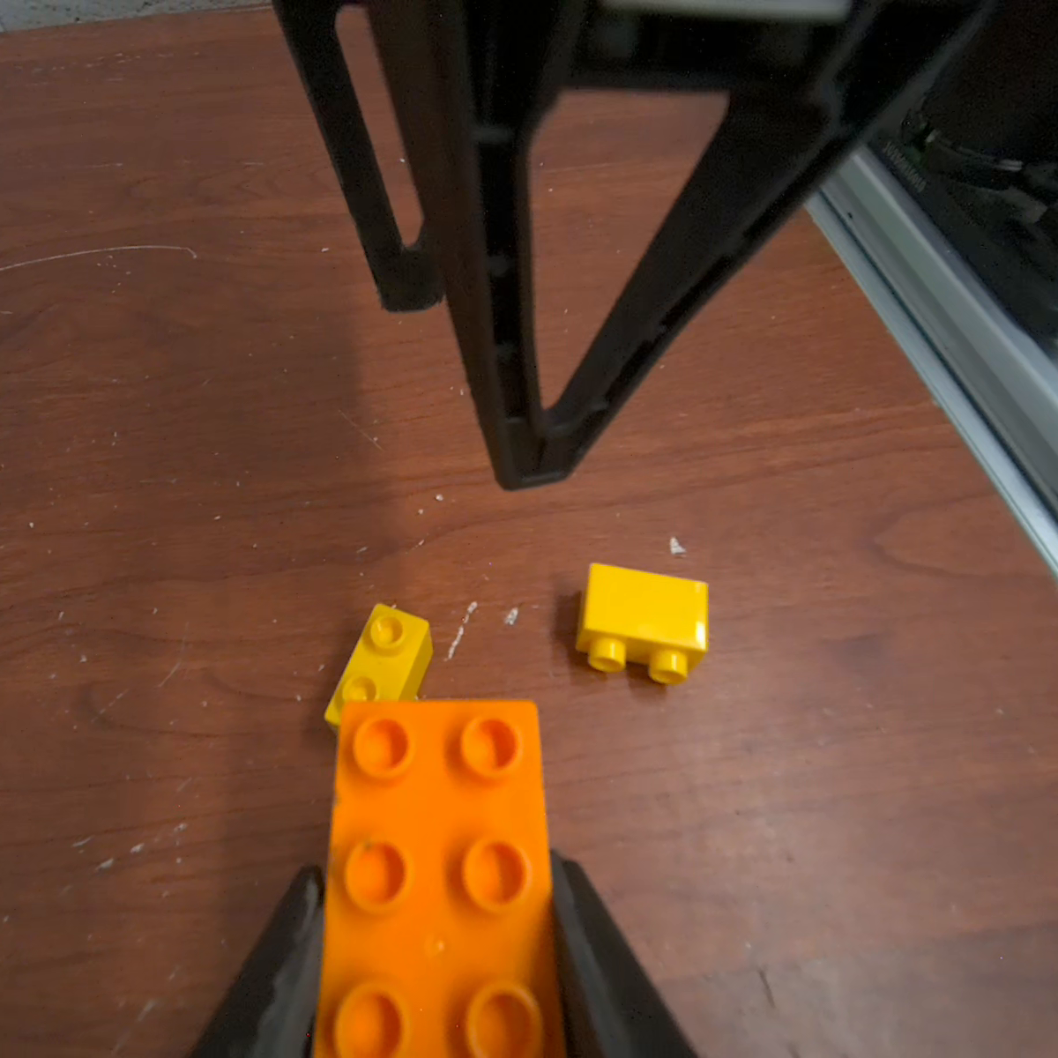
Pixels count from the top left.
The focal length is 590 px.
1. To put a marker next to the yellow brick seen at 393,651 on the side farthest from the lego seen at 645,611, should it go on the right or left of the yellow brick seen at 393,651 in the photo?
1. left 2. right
1.
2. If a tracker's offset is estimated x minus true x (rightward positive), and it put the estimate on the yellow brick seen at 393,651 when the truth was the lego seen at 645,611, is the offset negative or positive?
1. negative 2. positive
1.
